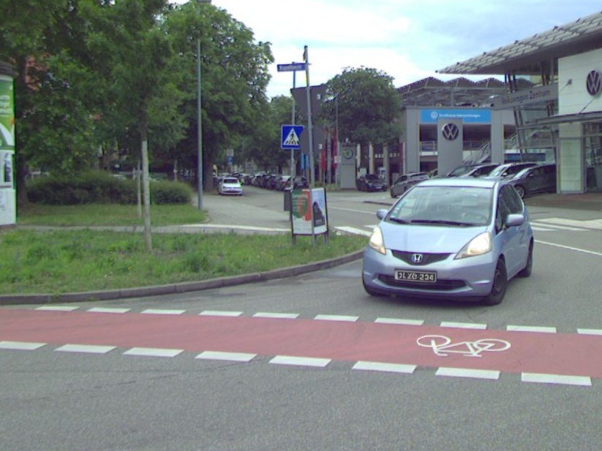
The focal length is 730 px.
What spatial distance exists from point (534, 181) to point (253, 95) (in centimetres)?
3639

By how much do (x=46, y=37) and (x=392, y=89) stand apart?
136 ft

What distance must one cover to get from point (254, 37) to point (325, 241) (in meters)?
53.4

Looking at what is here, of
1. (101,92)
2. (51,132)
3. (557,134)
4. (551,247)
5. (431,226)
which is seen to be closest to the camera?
(431,226)

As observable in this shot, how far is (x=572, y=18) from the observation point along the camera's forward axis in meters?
29.4

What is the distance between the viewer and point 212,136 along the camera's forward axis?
2384 inches

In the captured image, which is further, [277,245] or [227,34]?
[227,34]

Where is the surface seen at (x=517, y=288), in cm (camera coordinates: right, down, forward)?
(294, 81, 994)

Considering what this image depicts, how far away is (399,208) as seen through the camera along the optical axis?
32.8ft

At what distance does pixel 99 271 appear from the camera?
10.8 m

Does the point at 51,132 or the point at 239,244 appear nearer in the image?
the point at 239,244

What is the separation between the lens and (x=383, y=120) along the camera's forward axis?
66.9 metres

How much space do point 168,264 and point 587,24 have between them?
24781 mm

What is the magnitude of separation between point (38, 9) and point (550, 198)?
72.1ft

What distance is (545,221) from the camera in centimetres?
2284

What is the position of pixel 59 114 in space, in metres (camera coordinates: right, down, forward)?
(-9.04, -4.05, 27.28)

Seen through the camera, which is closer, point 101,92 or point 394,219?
point 394,219

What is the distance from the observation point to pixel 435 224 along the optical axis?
29.6 ft

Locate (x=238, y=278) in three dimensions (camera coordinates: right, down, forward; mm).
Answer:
(-916, 743, 10847)

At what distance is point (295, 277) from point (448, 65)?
33551 mm

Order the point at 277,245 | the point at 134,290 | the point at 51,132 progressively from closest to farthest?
the point at 134,290, the point at 277,245, the point at 51,132

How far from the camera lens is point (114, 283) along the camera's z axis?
32.7 feet

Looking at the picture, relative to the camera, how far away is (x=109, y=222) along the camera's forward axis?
22.3m
